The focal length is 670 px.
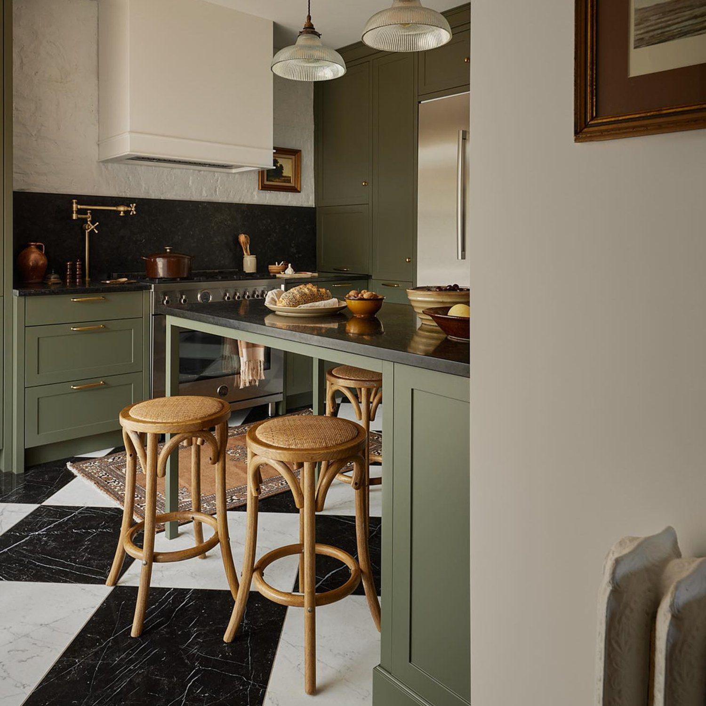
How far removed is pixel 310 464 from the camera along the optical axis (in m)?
1.75

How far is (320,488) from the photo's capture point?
262 cm

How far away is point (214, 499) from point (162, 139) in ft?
7.28

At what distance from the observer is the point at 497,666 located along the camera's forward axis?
50.4 inches

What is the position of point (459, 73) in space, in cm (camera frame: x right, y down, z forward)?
(69, -180, 432)

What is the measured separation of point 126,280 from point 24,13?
5.26ft

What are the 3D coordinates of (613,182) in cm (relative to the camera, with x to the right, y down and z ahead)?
(41, -27, 105)

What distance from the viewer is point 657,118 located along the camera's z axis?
0.97m

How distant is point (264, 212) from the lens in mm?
5223

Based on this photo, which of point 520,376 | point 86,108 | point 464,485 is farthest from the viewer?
point 86,108

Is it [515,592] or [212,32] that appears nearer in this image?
[515,592]

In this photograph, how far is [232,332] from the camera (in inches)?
87.4

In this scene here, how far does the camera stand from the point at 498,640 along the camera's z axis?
4.18 feet

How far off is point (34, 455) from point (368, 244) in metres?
2.75

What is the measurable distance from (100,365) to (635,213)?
3242mm

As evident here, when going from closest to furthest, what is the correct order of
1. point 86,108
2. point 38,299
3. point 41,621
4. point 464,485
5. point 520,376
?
1. point 520,376
2. point 464,485
3. point 41,621
4. point 38,299
5. point 86,108

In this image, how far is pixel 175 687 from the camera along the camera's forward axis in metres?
1.77

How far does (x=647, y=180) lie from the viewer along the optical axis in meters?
1.01

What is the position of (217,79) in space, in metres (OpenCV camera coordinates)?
(-0.86, -1.74, 4.27)

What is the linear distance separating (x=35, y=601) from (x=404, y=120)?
3.77 meters

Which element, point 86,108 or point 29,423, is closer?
point 29,423

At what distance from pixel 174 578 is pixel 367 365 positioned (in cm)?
120

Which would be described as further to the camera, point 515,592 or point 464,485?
point 464,485
